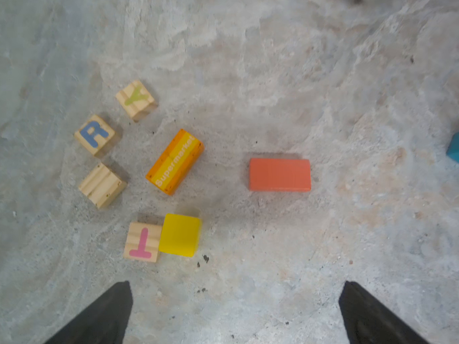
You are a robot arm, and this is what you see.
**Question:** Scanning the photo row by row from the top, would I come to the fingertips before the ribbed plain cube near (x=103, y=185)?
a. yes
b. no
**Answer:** b

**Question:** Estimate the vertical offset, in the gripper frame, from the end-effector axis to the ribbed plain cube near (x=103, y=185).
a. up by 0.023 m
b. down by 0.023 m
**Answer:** b

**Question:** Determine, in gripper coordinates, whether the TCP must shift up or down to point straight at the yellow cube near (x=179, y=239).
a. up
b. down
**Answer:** b

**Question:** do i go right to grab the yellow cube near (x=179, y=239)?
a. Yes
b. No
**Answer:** b

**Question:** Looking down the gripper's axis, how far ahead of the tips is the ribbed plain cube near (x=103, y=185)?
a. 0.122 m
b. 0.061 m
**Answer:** a

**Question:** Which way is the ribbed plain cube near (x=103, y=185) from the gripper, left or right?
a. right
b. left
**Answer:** b

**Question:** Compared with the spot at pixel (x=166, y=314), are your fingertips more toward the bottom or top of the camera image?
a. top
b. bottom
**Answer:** a

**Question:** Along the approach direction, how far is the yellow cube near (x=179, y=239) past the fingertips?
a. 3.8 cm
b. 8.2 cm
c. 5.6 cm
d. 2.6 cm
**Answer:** b

